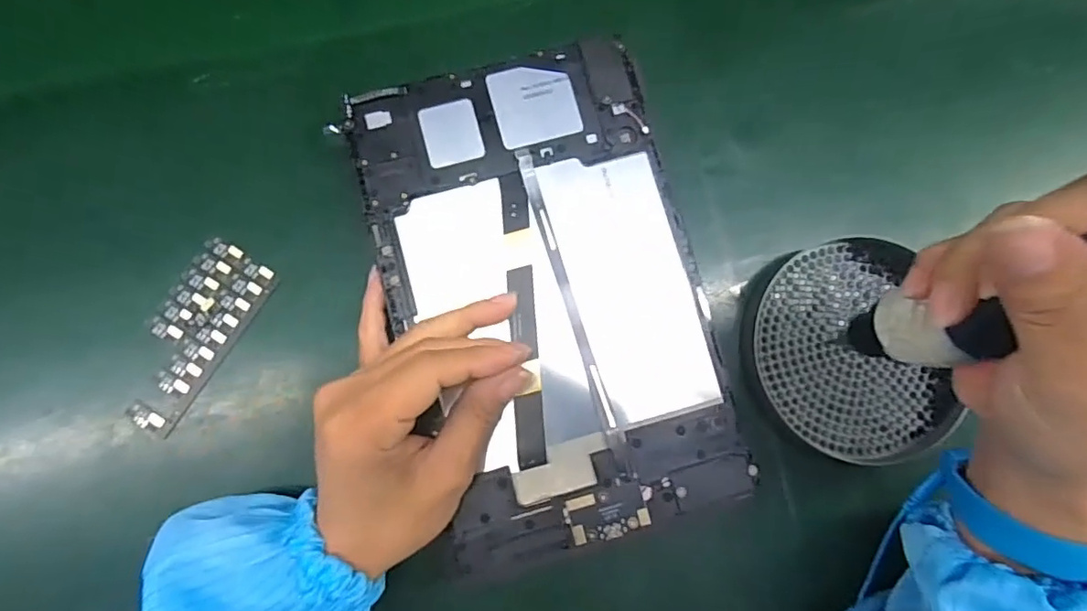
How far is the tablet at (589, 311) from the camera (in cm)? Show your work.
Endpoints: (487, 64), (614, 540)
Real size: about 24.4 cm
Apparent size = sqrt((614 - 487)^2 + (540 - 64)^2) = 493 px
Focal length: about 560 px
Distance = focal length * real size / apparent size = 560 * 24.4 / 493 = 27.7 cm
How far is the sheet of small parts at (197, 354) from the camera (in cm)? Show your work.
Endpoints: (248, 254), (129, 420)
Real size: about 10.5 cm
Apparent size = sqrt((248 - 129)^2 + (420 - 254)^2) = 204 px
Distance = focal length * real size / apparent size = 560 * 10.5 / 204 = 28.8 cm
